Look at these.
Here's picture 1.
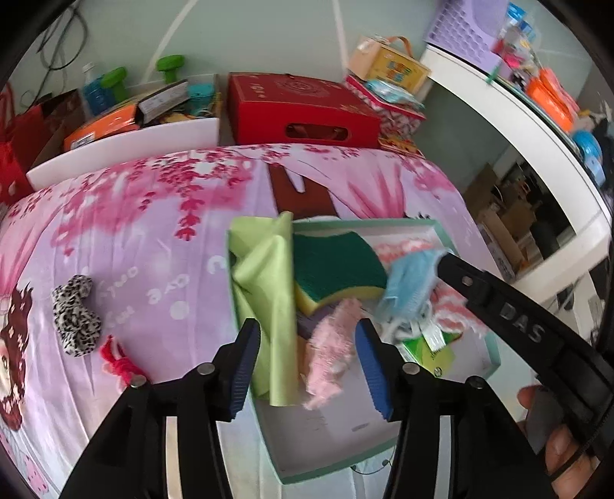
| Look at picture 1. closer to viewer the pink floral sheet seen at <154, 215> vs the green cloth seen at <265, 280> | green cloth |
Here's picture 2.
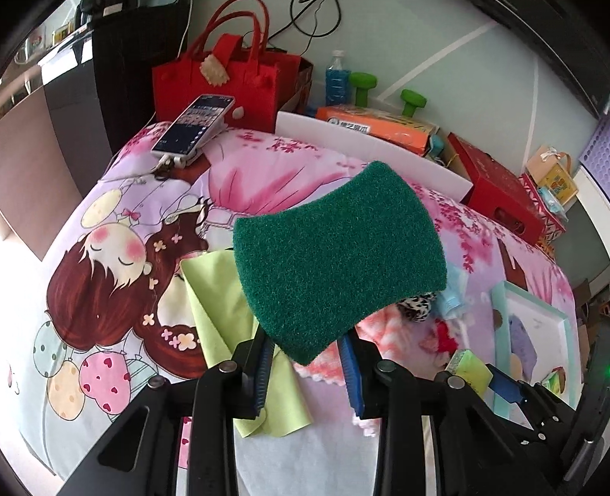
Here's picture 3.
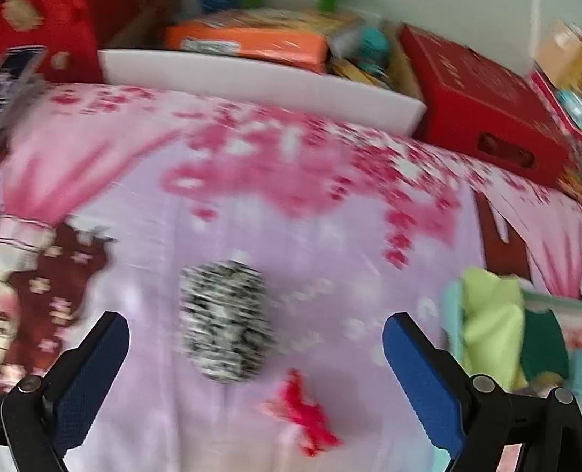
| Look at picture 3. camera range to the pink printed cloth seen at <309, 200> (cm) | 29.5 |
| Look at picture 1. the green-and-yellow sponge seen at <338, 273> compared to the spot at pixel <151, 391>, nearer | spot at pixel <151, 391> |
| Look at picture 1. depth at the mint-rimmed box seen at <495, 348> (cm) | 22.4 |
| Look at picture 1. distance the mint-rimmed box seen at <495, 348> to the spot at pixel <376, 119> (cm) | 51.9 |
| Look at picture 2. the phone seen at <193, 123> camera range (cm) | 31.6 |
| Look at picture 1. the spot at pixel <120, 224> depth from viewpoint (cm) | 21.7 |
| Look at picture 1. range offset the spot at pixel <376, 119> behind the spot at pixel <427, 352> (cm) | 25.9 |
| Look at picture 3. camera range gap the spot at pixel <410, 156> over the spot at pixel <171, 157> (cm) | 7.0 |
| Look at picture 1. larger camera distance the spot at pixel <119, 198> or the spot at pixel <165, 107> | spot at pixel <165, 107> |
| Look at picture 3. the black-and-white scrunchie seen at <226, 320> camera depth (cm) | 18.6 |
